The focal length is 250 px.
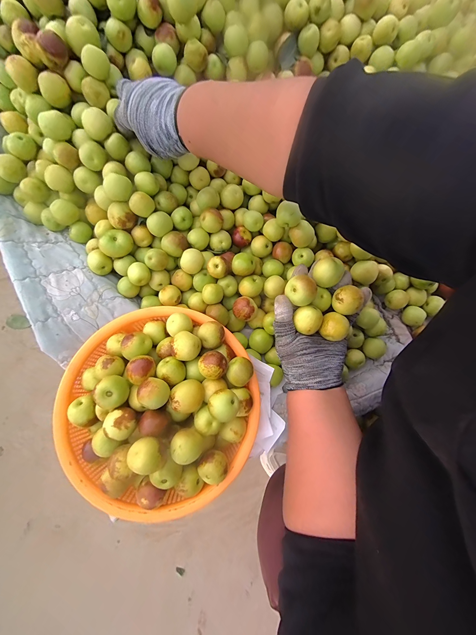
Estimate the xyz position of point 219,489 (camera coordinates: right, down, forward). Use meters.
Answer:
(-0.023, 0.212, 0.304)

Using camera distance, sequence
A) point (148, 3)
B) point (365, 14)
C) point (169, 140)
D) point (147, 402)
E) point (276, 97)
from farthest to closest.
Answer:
point (365, 14)
point (148, 3)
point (169, 140)
point (147, 402)
point (276, 97)

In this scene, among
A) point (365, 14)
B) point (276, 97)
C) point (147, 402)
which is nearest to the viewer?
point (276, 97)

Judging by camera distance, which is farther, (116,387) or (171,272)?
(171,272)

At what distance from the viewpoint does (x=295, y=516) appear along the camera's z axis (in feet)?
0.816

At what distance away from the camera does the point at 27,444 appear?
2.558 ft

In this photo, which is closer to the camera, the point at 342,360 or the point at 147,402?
the point at 147,402

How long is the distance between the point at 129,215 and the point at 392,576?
47.0 cm

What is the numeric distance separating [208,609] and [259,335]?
855 mm

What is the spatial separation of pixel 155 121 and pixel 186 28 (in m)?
0.202

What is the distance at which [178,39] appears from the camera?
1.265 feet

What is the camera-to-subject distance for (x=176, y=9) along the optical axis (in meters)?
0.346

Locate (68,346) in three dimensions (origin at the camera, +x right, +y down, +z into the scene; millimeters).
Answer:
(-257, 44, 375)

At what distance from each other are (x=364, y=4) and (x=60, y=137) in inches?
20.68

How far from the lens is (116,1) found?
0.341 metres

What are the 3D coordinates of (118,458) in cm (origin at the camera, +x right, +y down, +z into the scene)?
(-13.6, 16.0, 27.9)

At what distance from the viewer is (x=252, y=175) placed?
28.3cm

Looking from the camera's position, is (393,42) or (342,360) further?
(393,42)

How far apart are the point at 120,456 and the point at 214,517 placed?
0.674m

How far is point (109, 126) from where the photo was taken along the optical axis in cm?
36.6

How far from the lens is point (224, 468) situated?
0.983 feet

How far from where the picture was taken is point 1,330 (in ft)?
2.695

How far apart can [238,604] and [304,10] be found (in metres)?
1.339
